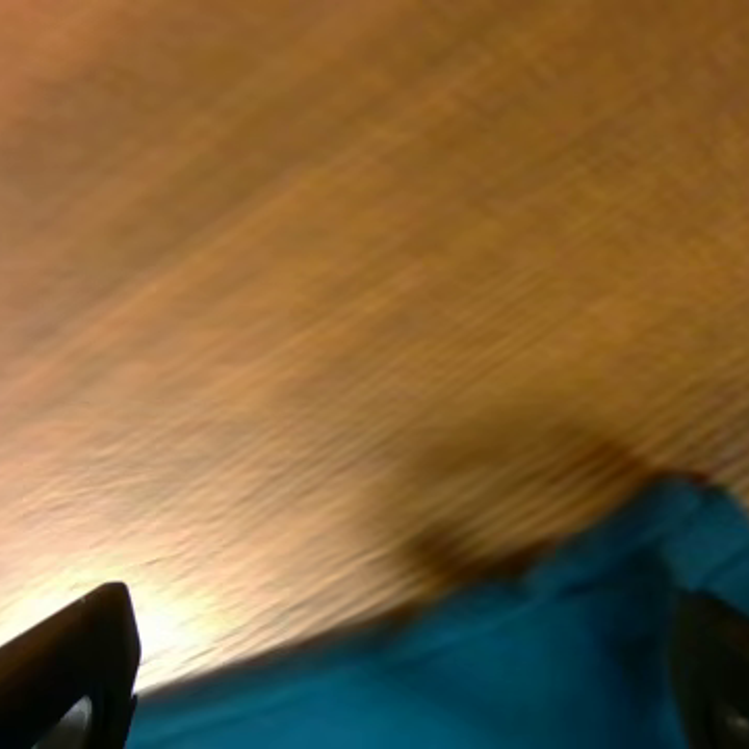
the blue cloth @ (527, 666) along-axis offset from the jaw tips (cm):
1.3
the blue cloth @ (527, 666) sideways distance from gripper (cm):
right 1.9
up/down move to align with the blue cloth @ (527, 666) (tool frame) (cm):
down 2.4
